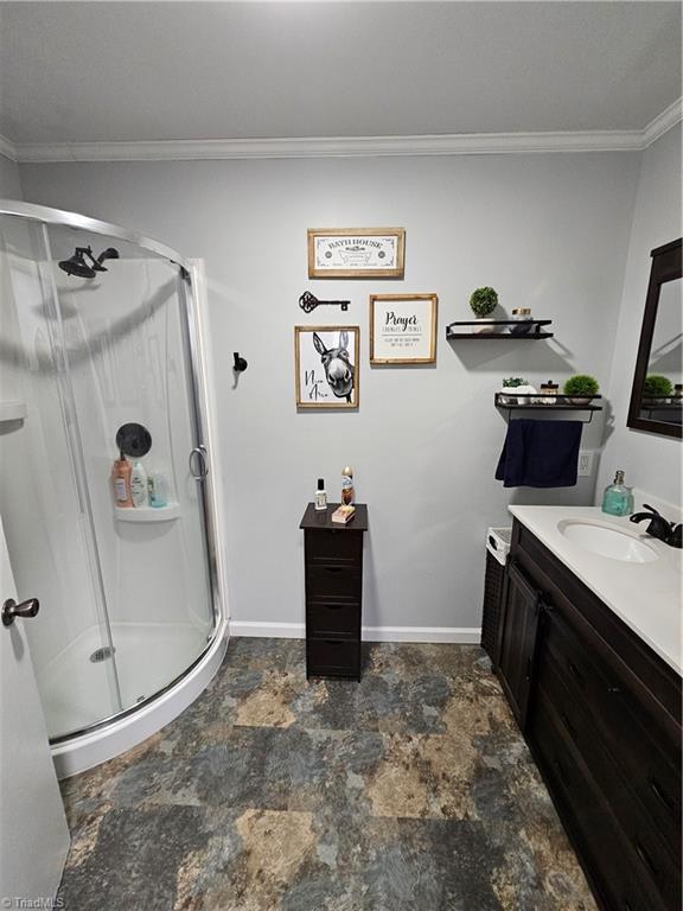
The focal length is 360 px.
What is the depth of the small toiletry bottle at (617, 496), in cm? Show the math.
Opposite edges: (618, 470), (618, 517)
Physical span ≈ 20.9 cm
Span in pixels = 517 - 470 = 47 px
Depth = focal length · physical span / span in pixels = 360 · 20.9 / 47 = 160.1 cm
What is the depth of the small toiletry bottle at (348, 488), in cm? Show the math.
Opposite edges: (348, 466), (347, 506)
Physical span ≈ 20.7 cm
Span in pixels = √((348 - 347)² + (506 - 466)²) = 40 px
Depth = focal length · physical span / span in pixels = 360 · 20.7 / 40 = 186.3 cm
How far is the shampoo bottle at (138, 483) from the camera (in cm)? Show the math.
Opposite edges: (136, 459), (141, 508)
Physical span ≈ 25.6 cm
Span in pixels = √((141 - 136)² + (508 - 459)²) = 49 px
Depth = focal length · physical span / span in pixels = 360 · 25.6 / 49 = 188.1 cm
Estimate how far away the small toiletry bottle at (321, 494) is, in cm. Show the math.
Opposite edges: (321, 478), (321, 511)
Physical span ≈ 17.2 cm
Span in pixels = 511 - 478 = 33 px
Depth = focal length · physical span / span in pixels = 360 · 17.2 / 33 = 187.6 cm
